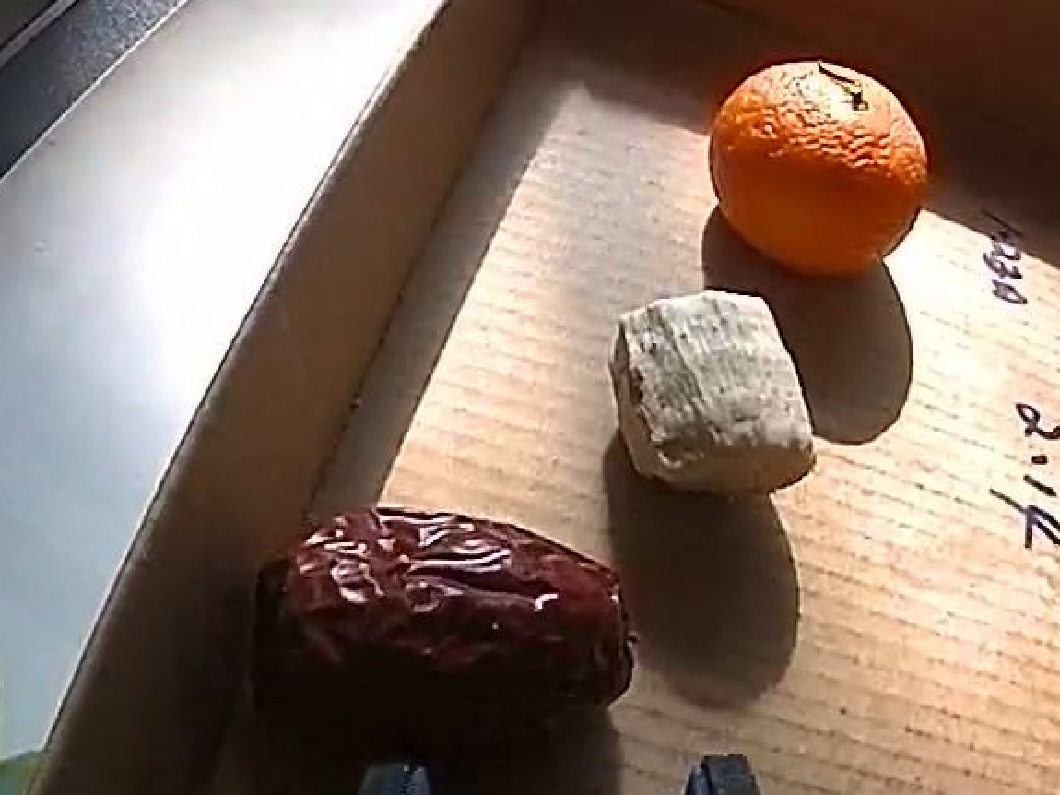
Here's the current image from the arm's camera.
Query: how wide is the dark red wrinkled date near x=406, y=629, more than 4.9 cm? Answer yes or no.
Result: No.
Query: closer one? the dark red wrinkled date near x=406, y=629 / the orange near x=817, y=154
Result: dark red wrinkled date
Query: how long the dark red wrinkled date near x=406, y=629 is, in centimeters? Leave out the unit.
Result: 4
